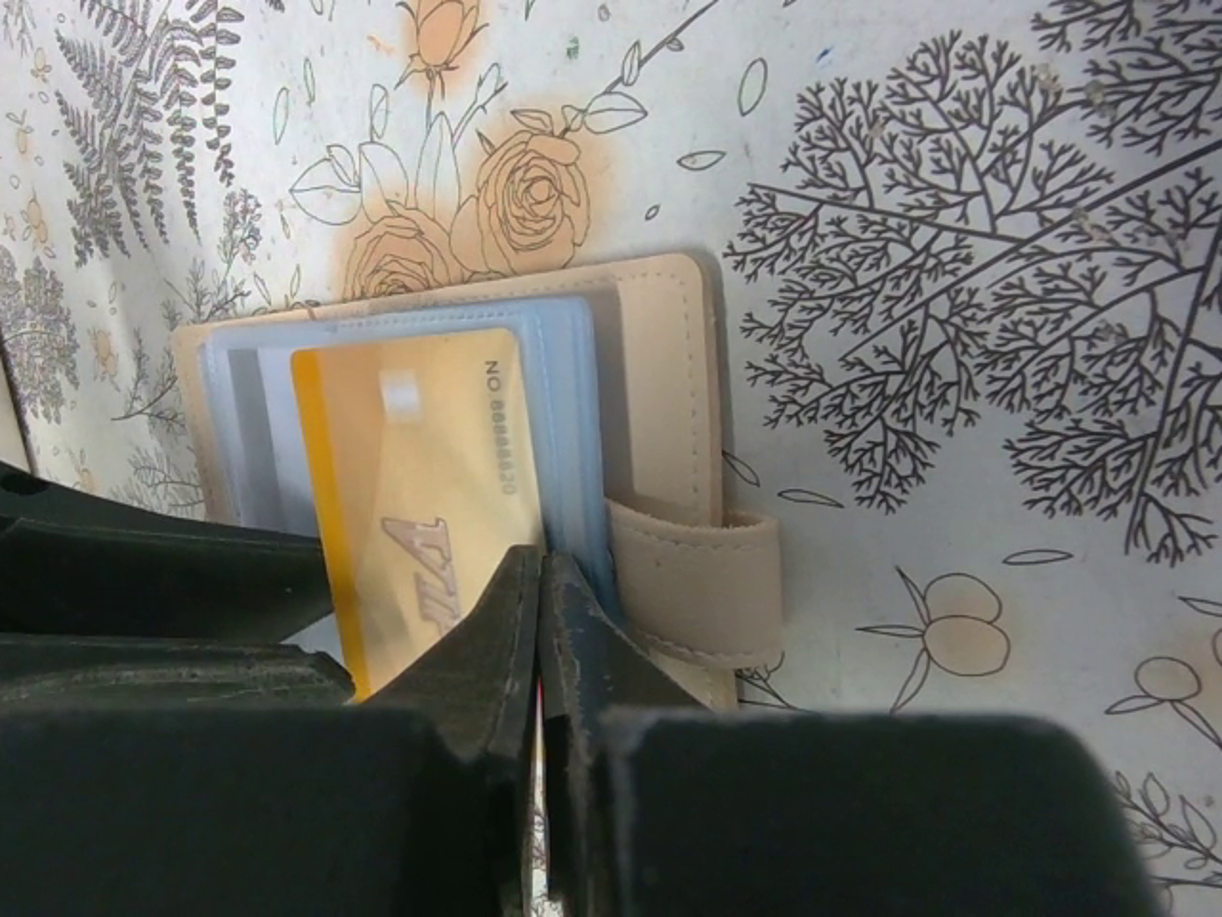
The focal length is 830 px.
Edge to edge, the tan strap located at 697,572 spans 2.7 centimetres.
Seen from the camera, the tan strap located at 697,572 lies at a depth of 12.9 centimetres.
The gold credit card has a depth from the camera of 15.6 centimetres.
